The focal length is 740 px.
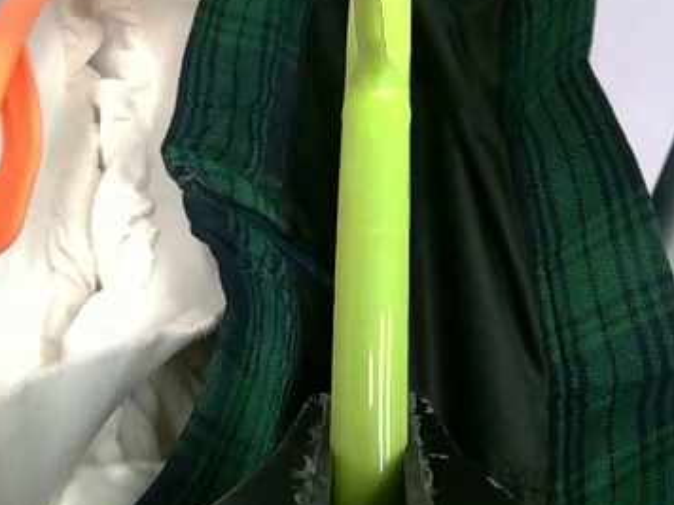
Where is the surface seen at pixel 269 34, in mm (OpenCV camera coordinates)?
(-17, -56, 196)

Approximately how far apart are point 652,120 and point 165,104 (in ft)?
1.284

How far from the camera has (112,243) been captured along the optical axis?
22.3 cm

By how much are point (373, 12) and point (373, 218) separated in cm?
4.2

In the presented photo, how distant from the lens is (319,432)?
0.392ft

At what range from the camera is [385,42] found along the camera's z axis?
14.4cm

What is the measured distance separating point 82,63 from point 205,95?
6.9 centimetres

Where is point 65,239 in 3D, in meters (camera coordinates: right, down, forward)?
(-0.082, -0.004, 0.227)

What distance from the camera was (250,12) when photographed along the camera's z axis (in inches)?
7.67

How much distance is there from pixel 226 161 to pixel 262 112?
17 millimetres

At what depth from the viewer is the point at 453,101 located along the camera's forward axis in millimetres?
209

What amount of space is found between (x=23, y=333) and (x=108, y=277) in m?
0.029

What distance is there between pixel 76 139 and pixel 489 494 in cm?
18.5

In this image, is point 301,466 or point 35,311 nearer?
point 301,466

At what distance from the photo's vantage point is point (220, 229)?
179 mm

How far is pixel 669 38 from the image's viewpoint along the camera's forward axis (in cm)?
46.2

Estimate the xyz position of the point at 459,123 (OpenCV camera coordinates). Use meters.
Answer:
(0.034, -0.036, 0.208)

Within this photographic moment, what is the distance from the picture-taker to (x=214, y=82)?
18.9 centimetres

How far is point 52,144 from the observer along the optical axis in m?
0.229
